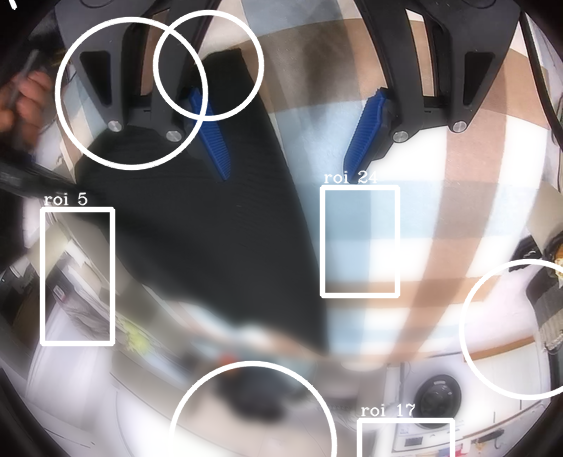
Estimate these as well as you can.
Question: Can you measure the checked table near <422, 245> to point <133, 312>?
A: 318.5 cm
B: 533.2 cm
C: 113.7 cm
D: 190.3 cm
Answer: C

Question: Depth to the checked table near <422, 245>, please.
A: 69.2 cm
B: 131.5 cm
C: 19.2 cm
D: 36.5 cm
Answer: C

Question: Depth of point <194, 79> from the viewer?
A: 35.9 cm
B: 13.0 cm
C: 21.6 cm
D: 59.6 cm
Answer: B

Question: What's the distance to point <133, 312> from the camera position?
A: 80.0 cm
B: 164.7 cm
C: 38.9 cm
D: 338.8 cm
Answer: A

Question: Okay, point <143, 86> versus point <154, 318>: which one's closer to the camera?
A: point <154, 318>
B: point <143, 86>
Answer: B

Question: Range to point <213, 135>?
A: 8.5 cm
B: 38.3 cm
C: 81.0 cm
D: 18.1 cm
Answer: A

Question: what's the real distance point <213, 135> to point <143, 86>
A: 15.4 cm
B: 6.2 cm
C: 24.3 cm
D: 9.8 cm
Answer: A

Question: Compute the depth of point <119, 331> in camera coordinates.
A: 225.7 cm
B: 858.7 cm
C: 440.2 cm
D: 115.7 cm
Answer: A

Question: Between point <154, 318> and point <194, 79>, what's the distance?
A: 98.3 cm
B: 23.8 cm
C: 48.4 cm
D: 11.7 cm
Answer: A

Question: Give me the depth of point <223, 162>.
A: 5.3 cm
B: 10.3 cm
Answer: B

